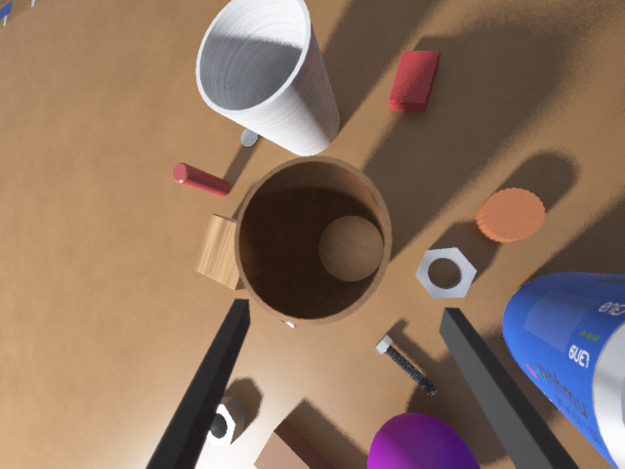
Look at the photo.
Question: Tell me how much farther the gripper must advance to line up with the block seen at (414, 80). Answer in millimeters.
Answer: 146 mm.

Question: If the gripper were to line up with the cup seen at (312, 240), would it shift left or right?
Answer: Left.

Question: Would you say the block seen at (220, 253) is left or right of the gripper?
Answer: Left.

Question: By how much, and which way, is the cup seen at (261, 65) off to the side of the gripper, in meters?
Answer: Left: 0.058 m.

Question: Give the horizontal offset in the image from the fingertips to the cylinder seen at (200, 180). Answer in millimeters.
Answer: Left: 116 mm.

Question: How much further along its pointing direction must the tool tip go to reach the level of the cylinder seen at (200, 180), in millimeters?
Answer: 146 mm.

